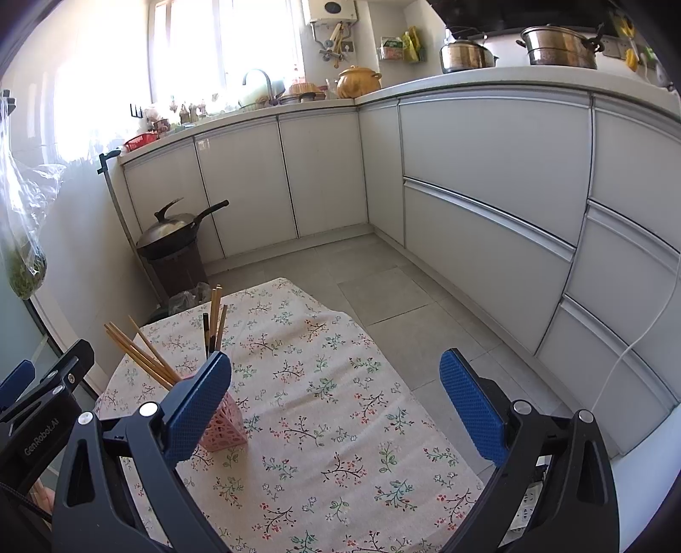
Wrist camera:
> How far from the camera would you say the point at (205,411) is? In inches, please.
3.0 in
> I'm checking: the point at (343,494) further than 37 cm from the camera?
nope
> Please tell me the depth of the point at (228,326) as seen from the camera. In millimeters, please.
539 mm
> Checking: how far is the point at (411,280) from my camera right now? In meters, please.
1.086 m
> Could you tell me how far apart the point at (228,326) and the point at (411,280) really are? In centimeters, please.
78.8 cm
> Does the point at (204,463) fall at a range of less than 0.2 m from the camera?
nope
